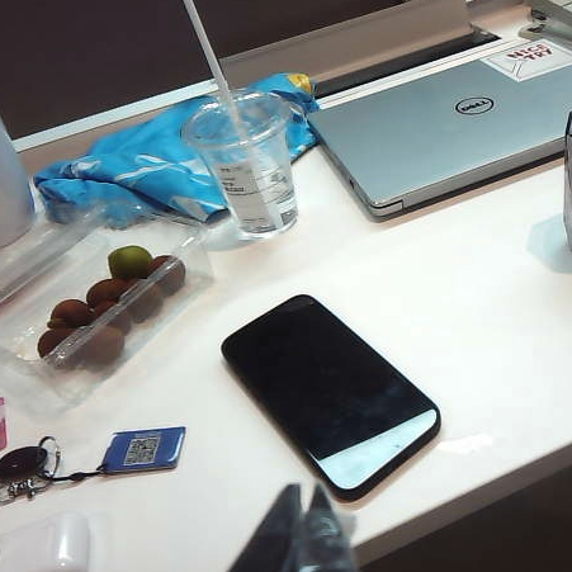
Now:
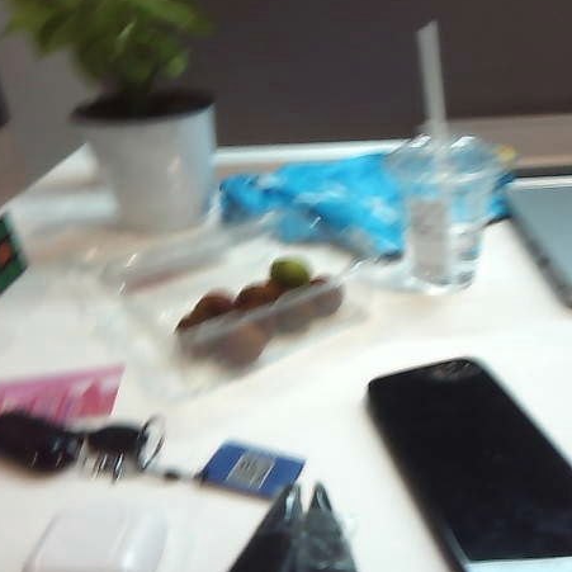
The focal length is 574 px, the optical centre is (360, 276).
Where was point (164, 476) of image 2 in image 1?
[71, 476]
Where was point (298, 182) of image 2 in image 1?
[112, 163]
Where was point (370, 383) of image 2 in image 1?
[223, 344]
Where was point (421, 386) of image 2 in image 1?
[265, 332]
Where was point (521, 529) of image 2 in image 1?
[353, 421]
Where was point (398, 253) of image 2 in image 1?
[225, 209]
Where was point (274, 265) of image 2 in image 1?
[111, 262]
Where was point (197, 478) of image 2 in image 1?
[100, 470]
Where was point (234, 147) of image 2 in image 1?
[37, 131]
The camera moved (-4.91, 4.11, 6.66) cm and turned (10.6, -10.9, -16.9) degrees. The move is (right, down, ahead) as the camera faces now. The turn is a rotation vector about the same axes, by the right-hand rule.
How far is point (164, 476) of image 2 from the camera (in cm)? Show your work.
In image 1: (71, 476)
Lens distortion: small
With the camera's turn undone = (71, 476) rotated by (-10.6, 10.9, 16.9) degrees = (123, 501)
Disparity in x = 123 − 164 = -41 px
Pixels from centre = 123 − 360 = -237 px
Depth = (focal length × move right − pixels from centre × move ahead) ÷ disparity = (574 × (-4.91) − (-237) × 6.66) ÷ (-41) = (-2818.34 − (-1578.42)) ÷ (-41) = -1239.92 ÷ (-41) = 30.2 cm
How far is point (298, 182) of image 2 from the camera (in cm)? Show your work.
In image 1: (112, 163)
Lens distortion: small
With the camera's turn undone = (112, 163) rotated by (-10.6, 10.9, 16.9) degrees = (261, 226)
Disparity in y = 226 − 182 = 44 px
Pixels from centre = 226 − 276 = -50 px
Depth = (focal length × move down − pixels from centre × move ahead) ÷ disparity = (574 × 4.11 − (-50) × 6.66) ÷ 44 = (2359.14 − (-333)) ÷ 44 = 2692.14 ÷ 44 = 61.2 cm
